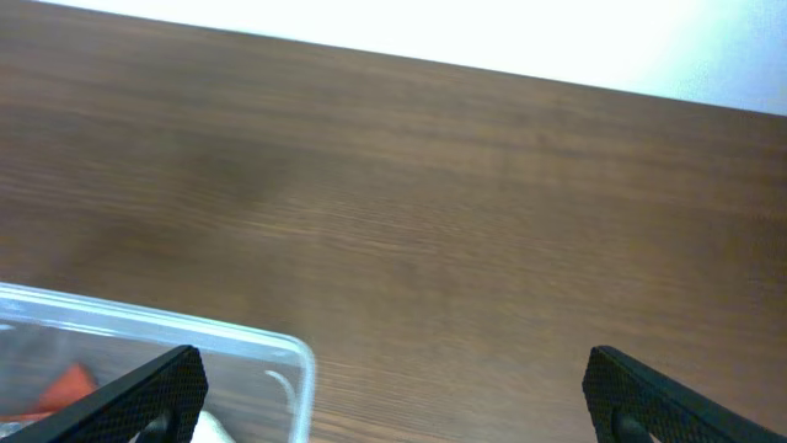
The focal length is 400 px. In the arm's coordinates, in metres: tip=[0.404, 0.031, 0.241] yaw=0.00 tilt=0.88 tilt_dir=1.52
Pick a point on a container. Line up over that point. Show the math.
Container: at (64, 330)
Going straight down, the gripper lands at: (368, 397)
Gap right in the picture ≈ -0.254 m
Gap up in the picture ≈ 0.047 m
Picture right, in the arm's axes = (cos(yaw), sin(yaw)) = (cos(0.00), sin(0.00)) = (1.000, 0.000)
Picture up, in the arm's axes = (-sin(yaw), cos(yaw)) = (0.000, 1.000)
Move = gap right × picture right + gap up × picture up = -0.254 × (1.000, 0.000) + 0.047 × (0.000, 1.000) = (-0.254, 0.047) m
New position = tip + move = (0.404, 0.031) + (-0.254, 0.047) = (0.150, 0.078) m
Distance to move = √((-0.254)² + 0.047²) = 0.258 m
Lined up already (within 0.02 m)? 0.258 ≥ 0.02, so no
